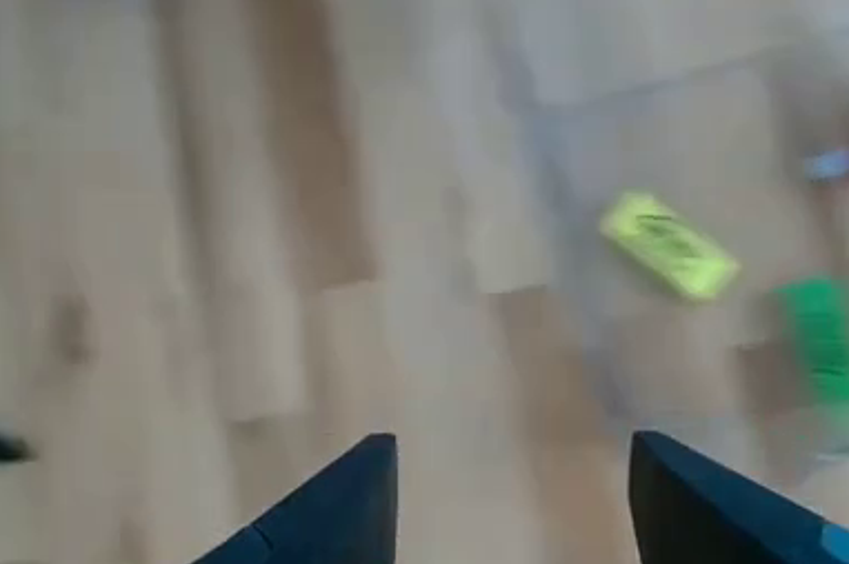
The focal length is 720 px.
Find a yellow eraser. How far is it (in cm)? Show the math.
Location: (645, 227)
Edges: (614, 204), (723, 287)
Size in the image = √((723 - 614)² + (287 - 204)²) = 137 px
True size ≈ 5.7 cm
Distance = focal length · true size / size in the image = 720 · 5.7 / 137 = 30.0 cm
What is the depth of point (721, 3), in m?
0.30
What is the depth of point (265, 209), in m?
0.33
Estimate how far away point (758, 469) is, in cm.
28.6
